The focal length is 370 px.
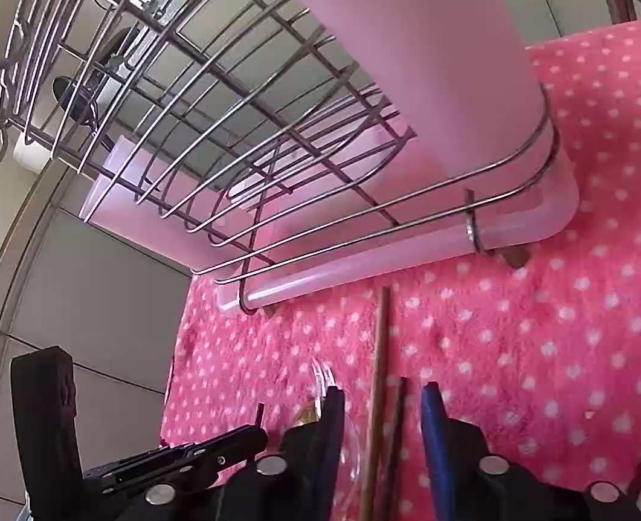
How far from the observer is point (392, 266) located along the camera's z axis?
0.615ft

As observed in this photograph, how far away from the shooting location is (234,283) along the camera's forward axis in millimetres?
278

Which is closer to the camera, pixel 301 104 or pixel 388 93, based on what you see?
pixel 388 93

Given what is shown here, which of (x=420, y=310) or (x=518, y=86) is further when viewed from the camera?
(x=420, y=310)

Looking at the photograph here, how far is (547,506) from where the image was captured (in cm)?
5.0

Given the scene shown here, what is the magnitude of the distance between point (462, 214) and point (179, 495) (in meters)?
0.152

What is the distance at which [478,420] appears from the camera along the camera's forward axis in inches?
5.76

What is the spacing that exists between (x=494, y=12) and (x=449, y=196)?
9.4 cm

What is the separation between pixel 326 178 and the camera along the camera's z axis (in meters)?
0.253

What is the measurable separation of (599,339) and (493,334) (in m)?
0.052

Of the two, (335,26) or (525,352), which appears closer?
(335,26)

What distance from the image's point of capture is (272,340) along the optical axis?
27.5 cm

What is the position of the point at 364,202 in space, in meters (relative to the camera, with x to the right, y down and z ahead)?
(0.025, -0.034, 0.213)

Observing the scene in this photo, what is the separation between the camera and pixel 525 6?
63.7cm

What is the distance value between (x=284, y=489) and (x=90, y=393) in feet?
2.935

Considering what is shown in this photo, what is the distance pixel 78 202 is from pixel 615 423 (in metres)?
1.115

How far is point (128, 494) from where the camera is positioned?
0.137m

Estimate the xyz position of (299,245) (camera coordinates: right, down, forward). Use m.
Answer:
(-0.013, -0.010, 0.236)

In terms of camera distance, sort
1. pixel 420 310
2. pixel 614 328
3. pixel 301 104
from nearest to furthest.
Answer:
pixel 614 328 < pixel 420 310 < pixel 301 104

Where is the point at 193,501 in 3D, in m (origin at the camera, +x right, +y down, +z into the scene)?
(-0.031, 0.052, 0.068)

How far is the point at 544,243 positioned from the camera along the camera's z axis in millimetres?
162

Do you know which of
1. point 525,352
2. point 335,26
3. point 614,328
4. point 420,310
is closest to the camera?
point 335,26

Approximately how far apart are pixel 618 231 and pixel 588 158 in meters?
0.050
